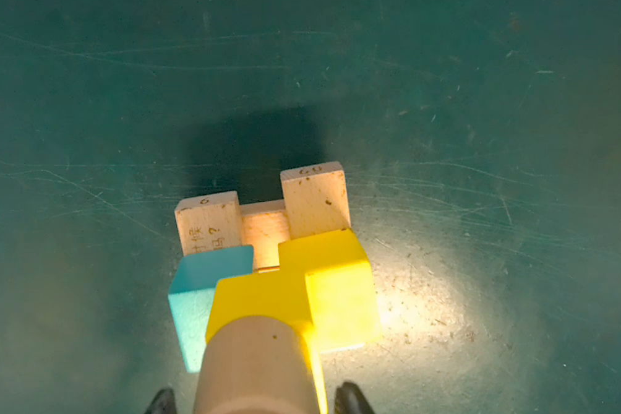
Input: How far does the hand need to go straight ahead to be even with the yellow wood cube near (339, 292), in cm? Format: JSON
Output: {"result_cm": 4.7}
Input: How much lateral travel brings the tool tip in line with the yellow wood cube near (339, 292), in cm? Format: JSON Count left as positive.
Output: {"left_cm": -3.1}
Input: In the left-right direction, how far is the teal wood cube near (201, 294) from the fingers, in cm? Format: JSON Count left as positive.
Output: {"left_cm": 1.6}
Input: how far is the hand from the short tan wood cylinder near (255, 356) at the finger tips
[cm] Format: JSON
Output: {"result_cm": 1.3}
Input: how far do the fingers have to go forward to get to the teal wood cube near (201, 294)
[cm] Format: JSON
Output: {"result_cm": 4.8}
